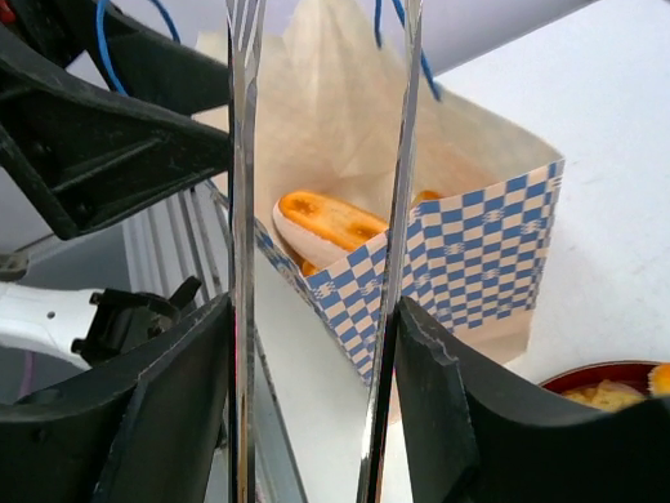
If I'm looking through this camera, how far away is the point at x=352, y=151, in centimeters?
roughly 54.3 centimeters

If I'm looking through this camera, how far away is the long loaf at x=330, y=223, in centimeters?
roughly 47.9 centimeters

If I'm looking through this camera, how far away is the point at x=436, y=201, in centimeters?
roughly 25.9 centimeters

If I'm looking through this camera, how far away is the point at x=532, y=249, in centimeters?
roughly 31.7 centimeters

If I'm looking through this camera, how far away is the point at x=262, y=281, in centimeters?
roughly 60.8 centimeters

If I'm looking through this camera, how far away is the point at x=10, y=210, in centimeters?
roughly 68.5 centimeters

